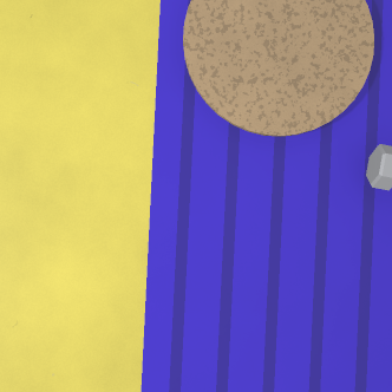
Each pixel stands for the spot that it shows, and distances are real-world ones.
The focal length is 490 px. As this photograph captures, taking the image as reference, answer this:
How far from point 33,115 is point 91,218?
0.191 ft

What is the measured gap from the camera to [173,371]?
24.4 centimetres

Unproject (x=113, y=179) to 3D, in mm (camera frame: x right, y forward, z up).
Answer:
(-41, 243, 8)

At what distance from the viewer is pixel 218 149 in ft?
0.797

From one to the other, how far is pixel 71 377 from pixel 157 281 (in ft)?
0.207

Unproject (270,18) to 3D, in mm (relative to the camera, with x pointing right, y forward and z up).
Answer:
(37, 239, 88)

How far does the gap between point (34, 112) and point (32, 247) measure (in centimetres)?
6.7

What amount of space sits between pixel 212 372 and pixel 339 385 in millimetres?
64

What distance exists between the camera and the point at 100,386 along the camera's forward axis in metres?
0.244

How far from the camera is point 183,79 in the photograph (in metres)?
0.242

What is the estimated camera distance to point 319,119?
0.240m

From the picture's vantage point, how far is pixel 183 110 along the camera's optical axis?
24.2 centimetres

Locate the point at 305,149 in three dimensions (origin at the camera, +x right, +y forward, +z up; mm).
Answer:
(55, 244, 24)

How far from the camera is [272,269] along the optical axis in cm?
24.4

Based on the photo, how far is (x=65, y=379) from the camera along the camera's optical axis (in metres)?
0.243

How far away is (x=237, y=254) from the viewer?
244 mm
